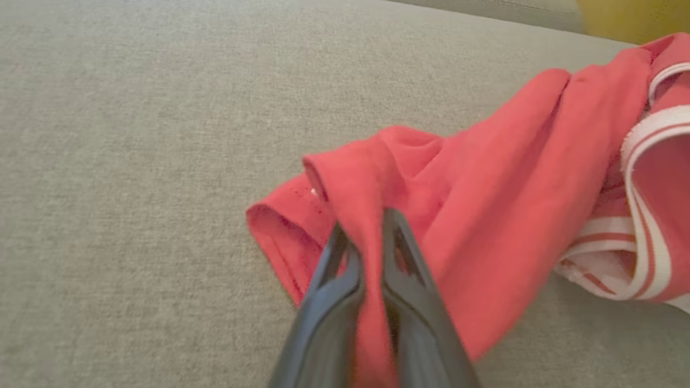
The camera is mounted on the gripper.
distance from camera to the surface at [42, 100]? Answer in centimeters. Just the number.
19.5

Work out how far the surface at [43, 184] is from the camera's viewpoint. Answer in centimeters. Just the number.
16.4

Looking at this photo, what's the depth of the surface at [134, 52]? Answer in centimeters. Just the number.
23.1

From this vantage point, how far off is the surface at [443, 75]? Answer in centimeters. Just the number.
27.0

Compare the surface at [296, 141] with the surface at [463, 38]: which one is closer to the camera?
surface at [296, 141]

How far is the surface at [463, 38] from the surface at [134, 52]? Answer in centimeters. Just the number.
23.0

